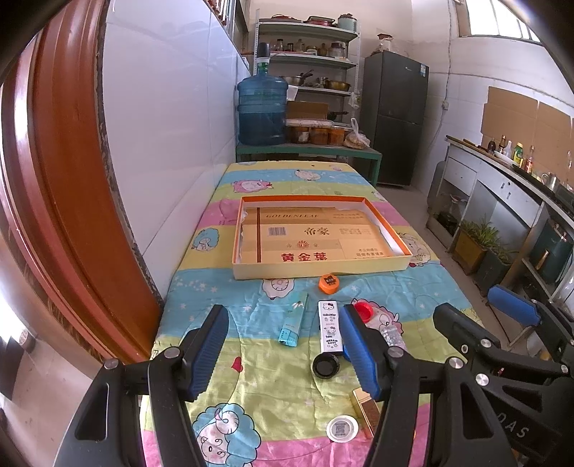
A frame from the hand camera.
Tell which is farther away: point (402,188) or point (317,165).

point (402,188)

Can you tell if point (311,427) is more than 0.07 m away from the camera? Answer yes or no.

yes

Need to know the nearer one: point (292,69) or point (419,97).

point (419,97)

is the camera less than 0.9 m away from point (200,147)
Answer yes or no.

yes

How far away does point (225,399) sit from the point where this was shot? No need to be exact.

0.19 m

